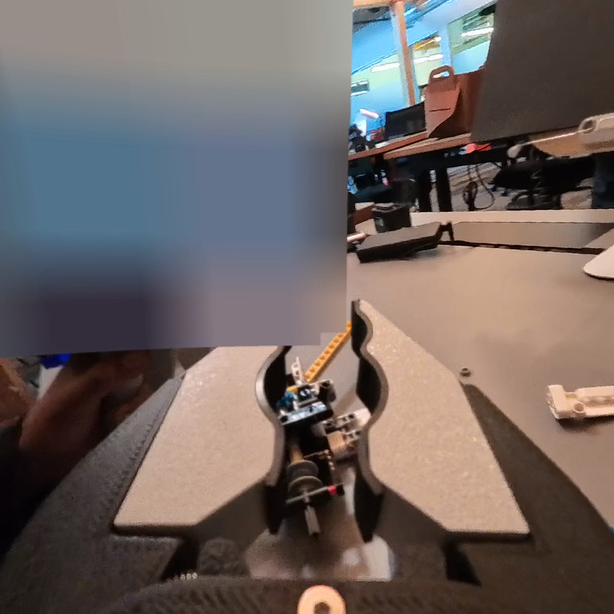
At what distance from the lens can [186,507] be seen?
0.064 meters

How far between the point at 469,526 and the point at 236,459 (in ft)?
0.137

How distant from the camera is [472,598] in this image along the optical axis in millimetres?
47

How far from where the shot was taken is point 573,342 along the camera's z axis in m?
0.300

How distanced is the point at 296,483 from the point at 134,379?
142 mm

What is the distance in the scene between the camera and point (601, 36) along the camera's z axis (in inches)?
13.58

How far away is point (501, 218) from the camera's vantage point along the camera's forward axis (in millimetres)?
673

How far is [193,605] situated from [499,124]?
491mm

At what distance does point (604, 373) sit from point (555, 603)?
0.269 metres

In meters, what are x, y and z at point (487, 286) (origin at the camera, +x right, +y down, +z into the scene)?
(0.203, -0.021, 0.441)

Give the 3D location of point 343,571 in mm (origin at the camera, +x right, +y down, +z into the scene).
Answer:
(18, 129, 183)

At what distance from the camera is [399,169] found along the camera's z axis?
2.753 metres

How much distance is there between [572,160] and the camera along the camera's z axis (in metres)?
1.704

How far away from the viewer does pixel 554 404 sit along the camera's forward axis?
235 mm

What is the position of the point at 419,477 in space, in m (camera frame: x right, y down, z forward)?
(0.020, 0.031, 0.068)

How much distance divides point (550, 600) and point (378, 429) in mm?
37

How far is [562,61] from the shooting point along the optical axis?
1.219 ft
